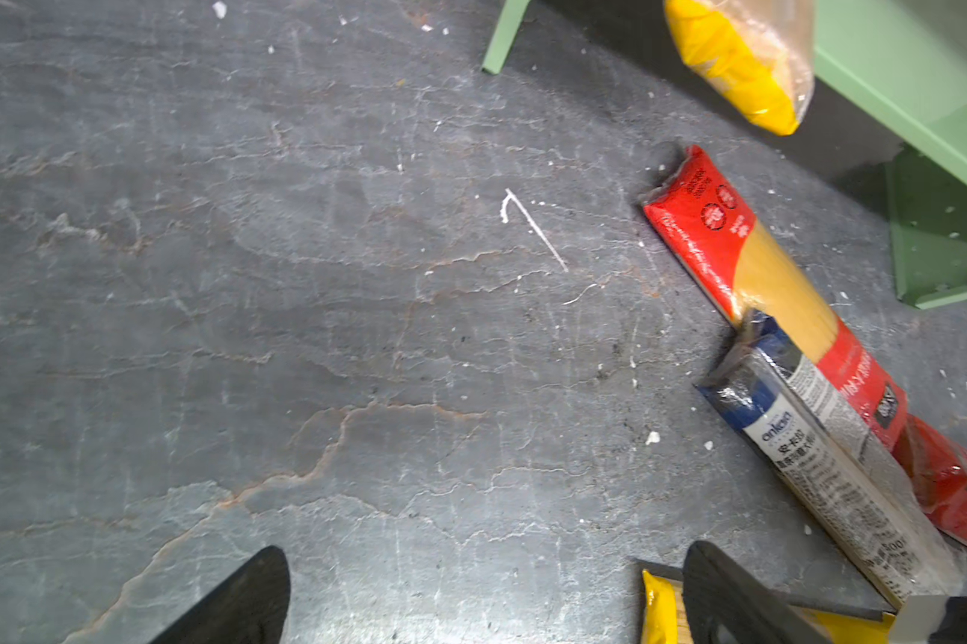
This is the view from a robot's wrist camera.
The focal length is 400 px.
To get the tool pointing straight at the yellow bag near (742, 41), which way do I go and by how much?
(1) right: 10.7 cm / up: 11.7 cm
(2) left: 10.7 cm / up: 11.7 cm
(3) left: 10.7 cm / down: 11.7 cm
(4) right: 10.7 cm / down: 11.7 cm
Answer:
1
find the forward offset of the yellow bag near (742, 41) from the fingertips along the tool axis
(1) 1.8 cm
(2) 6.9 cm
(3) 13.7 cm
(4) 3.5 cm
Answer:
3
